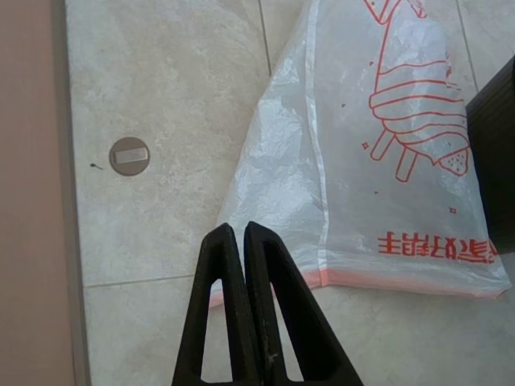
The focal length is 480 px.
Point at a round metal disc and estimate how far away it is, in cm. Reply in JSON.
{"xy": [128, 157], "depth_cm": 69.8}
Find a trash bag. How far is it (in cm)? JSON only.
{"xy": [354, 180], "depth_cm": 57.7}
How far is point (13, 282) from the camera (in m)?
0.44
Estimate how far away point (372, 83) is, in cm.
52.3
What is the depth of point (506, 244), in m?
0.55
